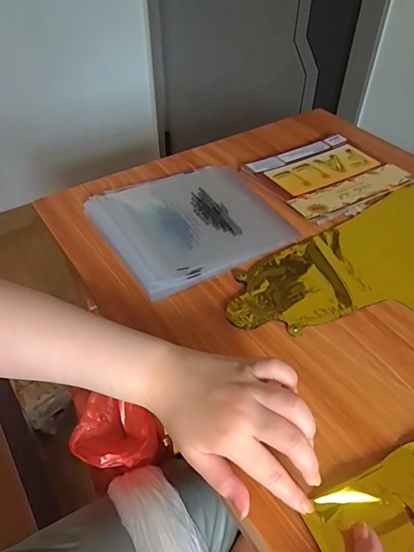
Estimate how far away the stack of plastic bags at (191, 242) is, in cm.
55.9
